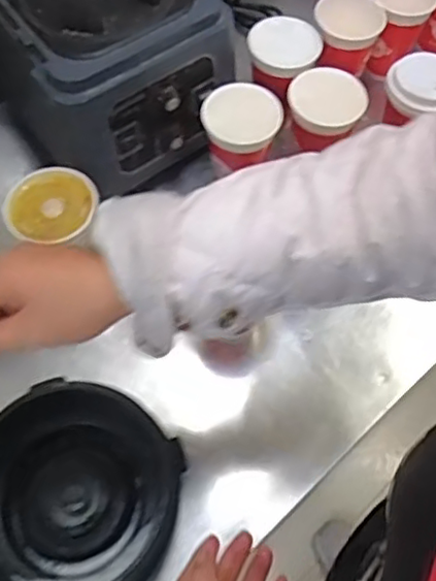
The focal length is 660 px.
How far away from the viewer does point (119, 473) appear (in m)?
0.597

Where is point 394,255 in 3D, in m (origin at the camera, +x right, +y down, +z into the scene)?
(0.098, -0.020, 0.364)

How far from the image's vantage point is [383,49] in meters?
0.828

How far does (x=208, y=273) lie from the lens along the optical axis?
0.365 m

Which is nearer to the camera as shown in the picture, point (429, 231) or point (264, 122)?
point (429, 231)

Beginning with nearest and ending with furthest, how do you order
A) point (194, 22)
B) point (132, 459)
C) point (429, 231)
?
point (429, 231), point (132, 459), point (194, 22)

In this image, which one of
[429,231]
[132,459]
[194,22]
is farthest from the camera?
[194,22]

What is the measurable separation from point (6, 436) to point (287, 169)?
0.347 meters

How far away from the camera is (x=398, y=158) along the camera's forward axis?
0.360m

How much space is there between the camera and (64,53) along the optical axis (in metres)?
0.635

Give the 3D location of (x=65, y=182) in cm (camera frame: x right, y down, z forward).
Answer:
(-15.3, -10.9, 65.1)

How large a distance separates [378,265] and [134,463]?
326 mm

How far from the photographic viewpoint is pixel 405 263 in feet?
1.202

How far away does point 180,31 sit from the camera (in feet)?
2.166

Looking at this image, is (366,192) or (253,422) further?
(253,422)

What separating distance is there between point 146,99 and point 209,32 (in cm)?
9.8

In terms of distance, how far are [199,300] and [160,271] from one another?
2.7 cm

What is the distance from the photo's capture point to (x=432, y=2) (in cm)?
77.5

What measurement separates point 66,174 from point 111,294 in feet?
1.024

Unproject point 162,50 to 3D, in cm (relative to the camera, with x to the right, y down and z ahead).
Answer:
(-5.8, -24.9, 65.8)

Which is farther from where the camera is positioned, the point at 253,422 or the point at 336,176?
the point at 253,422

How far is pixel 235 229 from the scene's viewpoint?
0.365m

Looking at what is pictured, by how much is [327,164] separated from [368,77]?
579mm
